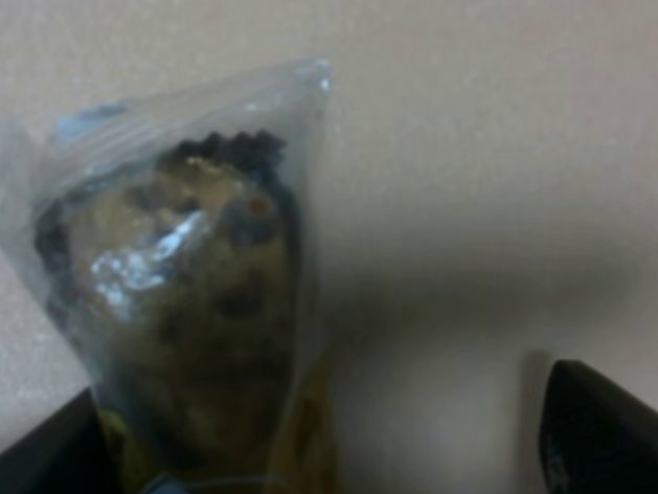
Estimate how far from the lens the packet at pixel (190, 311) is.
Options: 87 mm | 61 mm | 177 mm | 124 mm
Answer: 87 mm
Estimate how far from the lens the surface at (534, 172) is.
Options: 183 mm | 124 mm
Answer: 124 mm
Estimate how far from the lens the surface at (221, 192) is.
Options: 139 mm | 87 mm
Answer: 87 mm
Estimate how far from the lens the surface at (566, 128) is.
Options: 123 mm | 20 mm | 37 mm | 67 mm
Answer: 123 mm
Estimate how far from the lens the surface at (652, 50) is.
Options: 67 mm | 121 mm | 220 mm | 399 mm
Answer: 121 mm
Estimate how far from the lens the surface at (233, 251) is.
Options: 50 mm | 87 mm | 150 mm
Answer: 87 mm
